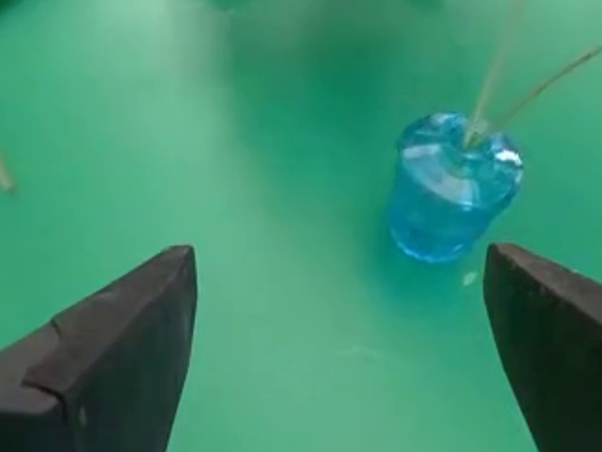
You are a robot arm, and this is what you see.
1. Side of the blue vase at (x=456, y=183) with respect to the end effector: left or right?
Right
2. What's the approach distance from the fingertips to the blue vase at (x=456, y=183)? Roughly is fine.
20 centimetres
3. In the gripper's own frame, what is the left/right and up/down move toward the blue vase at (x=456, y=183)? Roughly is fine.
8 centimetres right, 7 centimetres down
